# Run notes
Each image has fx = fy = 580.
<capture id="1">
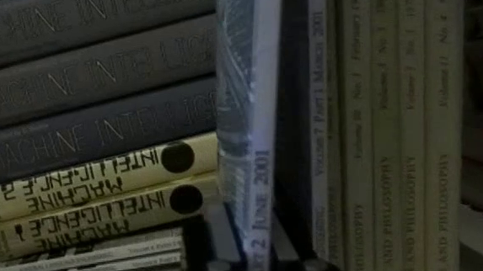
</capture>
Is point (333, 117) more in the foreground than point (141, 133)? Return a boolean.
True
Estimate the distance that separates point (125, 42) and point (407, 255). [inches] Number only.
8.9
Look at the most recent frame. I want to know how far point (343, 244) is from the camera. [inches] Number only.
9.4
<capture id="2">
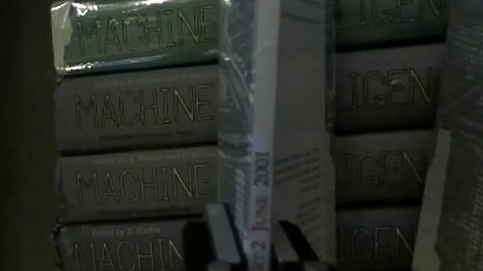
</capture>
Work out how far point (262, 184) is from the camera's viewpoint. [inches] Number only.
5.5
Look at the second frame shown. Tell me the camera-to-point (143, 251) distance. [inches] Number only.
12.6
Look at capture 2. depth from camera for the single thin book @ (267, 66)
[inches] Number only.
5.4
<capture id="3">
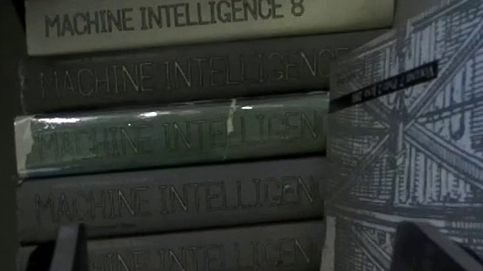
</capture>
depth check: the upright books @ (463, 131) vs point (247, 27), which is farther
point (247, 27)
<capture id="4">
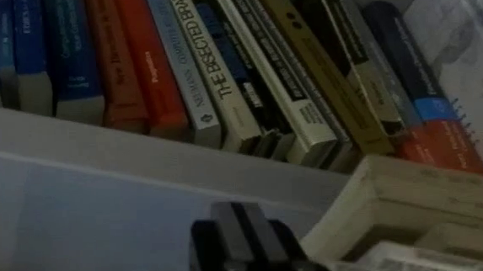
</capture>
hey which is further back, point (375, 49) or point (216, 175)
point (375, 49)
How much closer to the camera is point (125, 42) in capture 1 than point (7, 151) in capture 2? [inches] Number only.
3.6
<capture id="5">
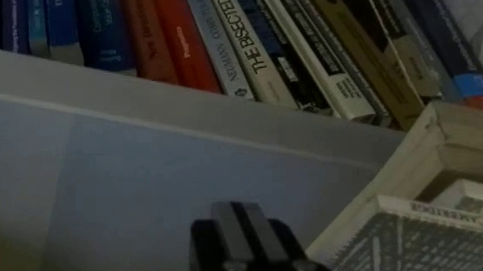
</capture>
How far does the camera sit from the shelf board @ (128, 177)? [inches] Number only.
9.4
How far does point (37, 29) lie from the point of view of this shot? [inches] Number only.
15.4
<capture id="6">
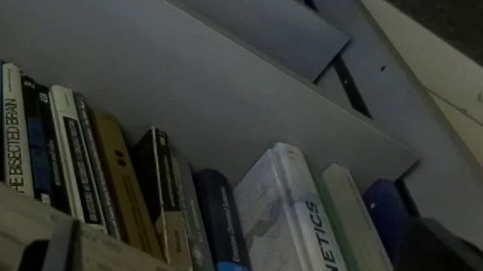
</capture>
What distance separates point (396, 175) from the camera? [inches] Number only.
25.9
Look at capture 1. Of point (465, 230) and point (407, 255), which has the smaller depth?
point (407, 255)
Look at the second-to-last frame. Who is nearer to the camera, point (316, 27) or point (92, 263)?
point (92, 263)
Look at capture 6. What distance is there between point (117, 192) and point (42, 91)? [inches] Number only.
5.7
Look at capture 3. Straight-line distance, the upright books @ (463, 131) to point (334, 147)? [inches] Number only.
5.4
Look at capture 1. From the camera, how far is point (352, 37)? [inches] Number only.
8.8
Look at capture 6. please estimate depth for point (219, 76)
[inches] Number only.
23.1
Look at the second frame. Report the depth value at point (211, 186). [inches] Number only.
12.6
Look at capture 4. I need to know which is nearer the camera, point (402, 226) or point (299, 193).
point (402, 226)
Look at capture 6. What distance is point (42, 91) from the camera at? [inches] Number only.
22.0
